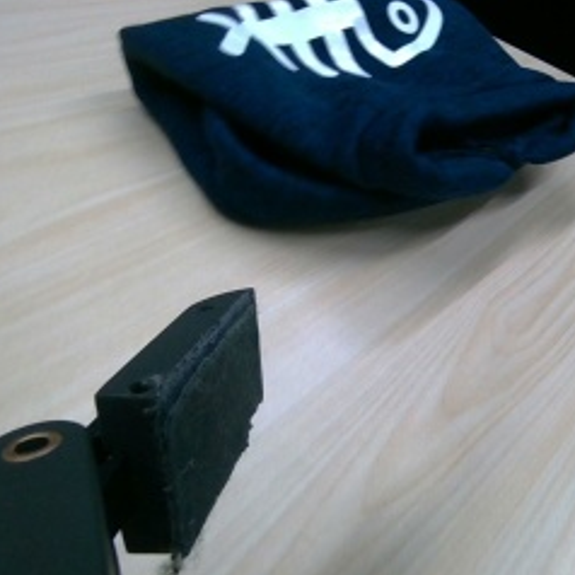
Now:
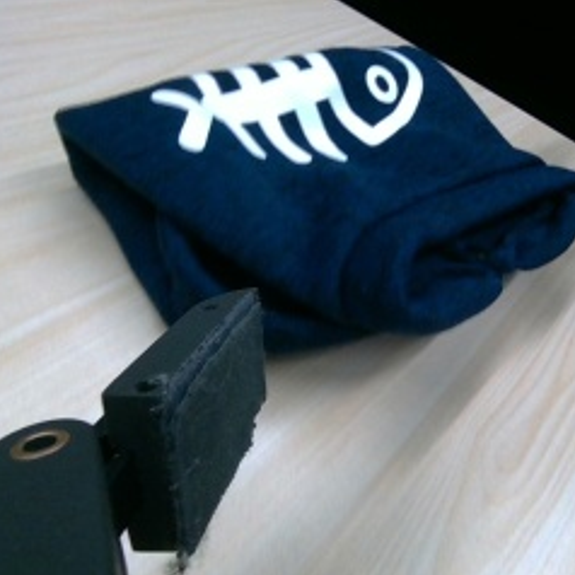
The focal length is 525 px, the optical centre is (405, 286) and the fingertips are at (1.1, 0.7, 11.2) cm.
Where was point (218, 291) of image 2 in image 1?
[251, 162]
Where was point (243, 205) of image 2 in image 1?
[275, 93]
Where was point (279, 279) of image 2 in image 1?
[304, 148]
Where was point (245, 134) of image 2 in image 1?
[278, 52]
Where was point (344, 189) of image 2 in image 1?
[364, 86]
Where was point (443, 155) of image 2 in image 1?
[458, 70]
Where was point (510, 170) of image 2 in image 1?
[522, 83]
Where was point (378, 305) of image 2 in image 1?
[388, 159]
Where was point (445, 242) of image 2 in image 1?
[455, 130]
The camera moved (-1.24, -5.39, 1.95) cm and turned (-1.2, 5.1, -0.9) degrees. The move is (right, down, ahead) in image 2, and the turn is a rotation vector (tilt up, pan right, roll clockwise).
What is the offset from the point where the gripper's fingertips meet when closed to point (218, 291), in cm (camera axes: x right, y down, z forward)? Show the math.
In image 1: (251, 162)
Lens distortion: small
Corrected for the turn = (251, 162) rotated by (1.2, -5.1, 0.9) degrees = (200, 143)
Shift in y = 143 - 291 = -148 px
Pixels from centre = 143 - 286 = -143 px
Depth = (focal length · move down - pixels from centre · move ahead) / shift = (525 · (-5.39) - (-143) · 1.95) / (-148) = (-2829.75 - (-278.85)) / (-148) = -2550.9 / (-148) = 17.2 cm
Right of the camera = (x - centre x) · depth / focal length = (218 - 405) · 17.2 / 525 = -6.1 cm
Down from the camera = (y - centre y) · depth / focal length = (291 - 286) · 17.2 / 525 = 0.2 cm
Offset = (right, down, depth) - fingertips = (-6.1, 0.2, 17.2) - (1.1, 0.7, 11.2) = (-7.2, -0.5, 6.0) cm
Would the fingertips close on that exact spot? no
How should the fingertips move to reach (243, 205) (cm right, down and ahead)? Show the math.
In image 1: (275, 93)
Lens distortion: small
Corrected for the turn = (275, 93) rotated by (1.2, -5.1, 0.9) degrees = (226, 73)
Shift in y = 73 - 205 = -132 px
Pixels from centre = 73 - 286 = -213 px
Depth = (focal length · move down - pixels from centre · move ahead) / shift = (525 · (-5.39) - (-213) · 1.95) / (-132) = (-2829.75 - (-415.35)) / (-132) = -2414.4 / (-132) = 18.3 cm
Right of the camera = (x - centre x) · depth / focal length = (243 - 405) · 18.3 / 525 = -5.6 cm
Down from the camera = (y - centre y) · depth / focal length = (205 - 286) · 18.3 / 525 = -2.8 cm
Offset = (right, down, depth) - fingertips = (-5.6, -2.8, 18.3) - (1.1, 0.7, 11.2) = (-6.7, -3.5, 7.1) cm
Would the fingertips close on that exact spot? no
